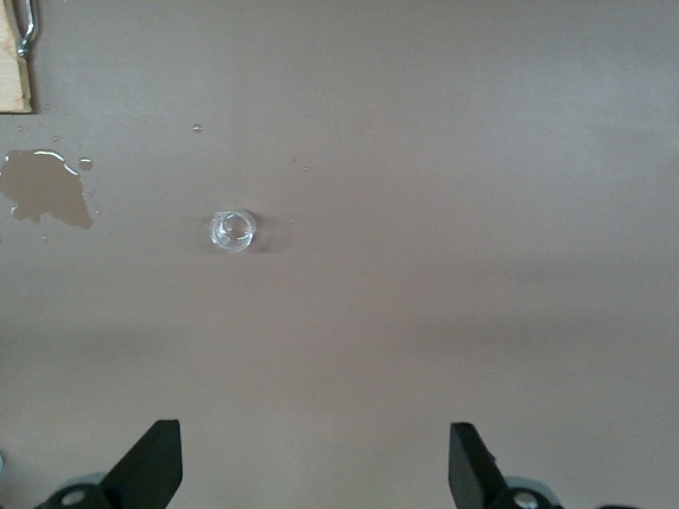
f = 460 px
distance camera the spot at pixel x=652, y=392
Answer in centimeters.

About 65.7 centimeters.

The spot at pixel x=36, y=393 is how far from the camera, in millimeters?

Estimated at 639 millimeters.

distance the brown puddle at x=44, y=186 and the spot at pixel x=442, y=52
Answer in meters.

About 0.524 meters apart.

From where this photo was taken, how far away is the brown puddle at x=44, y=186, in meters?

0.584 meters.

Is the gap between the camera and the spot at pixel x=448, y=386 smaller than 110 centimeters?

Yes

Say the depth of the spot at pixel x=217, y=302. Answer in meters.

That's 0.618 meters.

